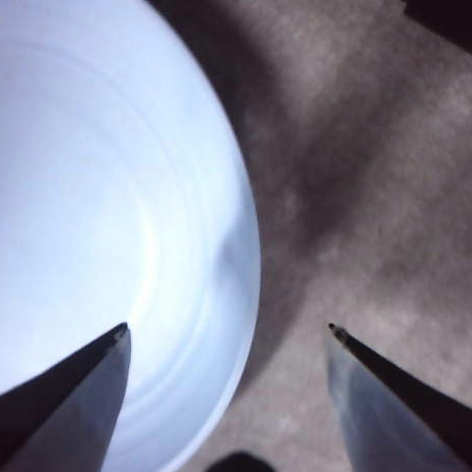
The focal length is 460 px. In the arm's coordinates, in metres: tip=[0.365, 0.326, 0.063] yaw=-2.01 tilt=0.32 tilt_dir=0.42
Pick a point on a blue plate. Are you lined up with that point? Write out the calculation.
Blue plate: pixel (29, 205)
Going straight down, the gripper lands at: (254, 329)
Error right in the image ≈ -0.092 m
Error up in the image ≈ 0.034 m
Image right, in the arm's axes = (cos(yaw), sin(yaw)) = (cos(-2.01), sin(-2.01)) = (-0.425, -0.905)
Image up, in the arm's axes = (-sin(yaw), cos(yaw)) = (0.905, -0.425)
Move = error right × image right + error up × image up = -0.092 × (-0.425, -0.905) + 0.034 × (0.905, -0.425) = (0.070, 0.069) m
Target = tip + move = (0.365, 0.326) + (0.070, 0.069) = (0.435, 0.395) m
Distance to move = √(0.070² + 0.069²) = 0.098 m
Lined up (within 0.02 m)? 0.098 ≥ 0.02, so no
